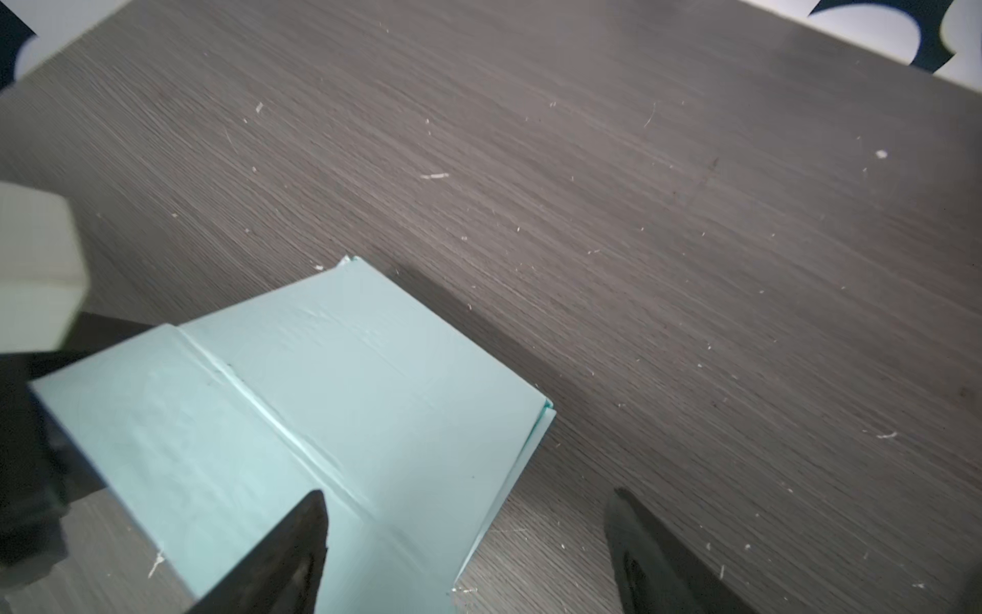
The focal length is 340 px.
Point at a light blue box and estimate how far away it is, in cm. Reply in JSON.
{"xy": [322, 387], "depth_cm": 14.6}
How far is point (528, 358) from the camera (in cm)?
23.4
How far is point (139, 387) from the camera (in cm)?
12.2
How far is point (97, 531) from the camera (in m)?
0.21
